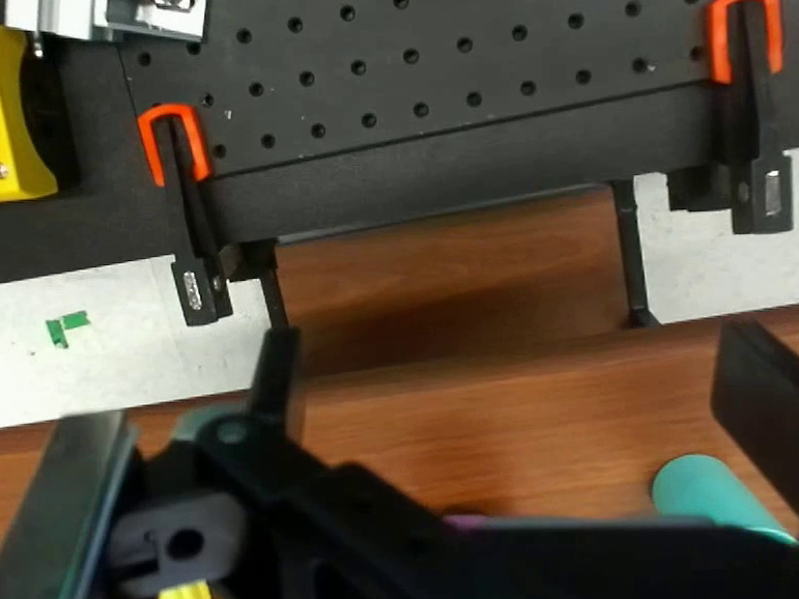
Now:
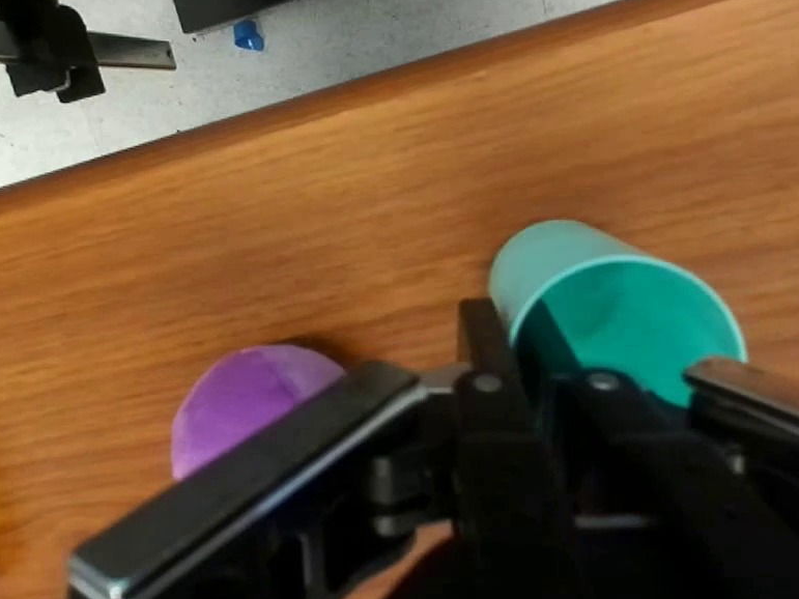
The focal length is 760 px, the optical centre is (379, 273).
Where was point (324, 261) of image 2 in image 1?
[496, 458]
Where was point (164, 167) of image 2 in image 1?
[399, 394]
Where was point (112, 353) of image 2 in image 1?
hidden
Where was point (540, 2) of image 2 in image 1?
hidden
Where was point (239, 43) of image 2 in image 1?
hidden
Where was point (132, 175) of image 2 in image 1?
[377, 397]
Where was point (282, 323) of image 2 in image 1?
[462, 492]
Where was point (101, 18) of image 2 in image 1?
hidden
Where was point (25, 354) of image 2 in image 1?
hidden
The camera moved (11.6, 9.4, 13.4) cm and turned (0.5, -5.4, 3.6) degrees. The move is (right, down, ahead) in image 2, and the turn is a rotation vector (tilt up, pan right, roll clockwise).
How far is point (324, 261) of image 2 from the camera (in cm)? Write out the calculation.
Same point in image 1: (496, 458)
Lens distortion: small
Without the rotation = (496, 458) rotated by (-0.5, 5.4, -3.6) degrees = (583, 459)
Disparity in x = 583 - 324 = 259 px
Pixels from centre = 583 - 379 = 204 px
Depth = (focal length · move right - pixels from centre · move ahead) / disparity = (760 · 11.6 - 204 · 13.4) / 259 = (8816 - 2733.6) / 259 = 6082.4 / 259 = 23.5 cm
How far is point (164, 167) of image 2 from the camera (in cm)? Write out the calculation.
Same point in image 1: (399, 394)
Lens distortion: small
Without the rotation = (399, 394) rotated by (-0.5, 5.4, -3.6) degrees = (479, 398)
Disparity in x = 479 - 164 = 315 px
Pixels from centre = 479 - 379 = 100 px
Depth = (focal length · move right - pixels from centre · move ahead) / disparity = (760 · 11.6 - 100 · 13.4) / 315 = (8816 - 1340) / 315 = 7476 / 315 = 23.7 cm
